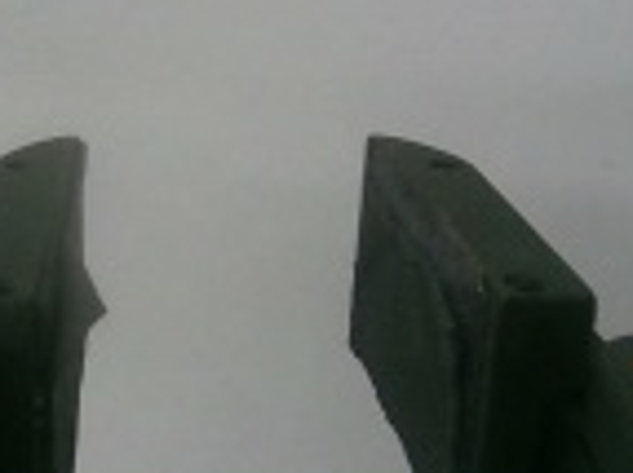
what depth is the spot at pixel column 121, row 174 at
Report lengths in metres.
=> Close to 0.219 metres.
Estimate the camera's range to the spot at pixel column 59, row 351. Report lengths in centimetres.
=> 7.9 centimetres, roughly.
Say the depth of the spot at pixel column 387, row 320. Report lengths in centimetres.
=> The camera is 9.8 centimetres from the spot at pixel column 387, row 320.
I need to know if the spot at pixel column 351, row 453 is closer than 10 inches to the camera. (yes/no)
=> Yes.
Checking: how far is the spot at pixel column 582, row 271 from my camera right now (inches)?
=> That's 6.9 inches.
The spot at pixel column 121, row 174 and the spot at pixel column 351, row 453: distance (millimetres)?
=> Just about 87 millimetres.
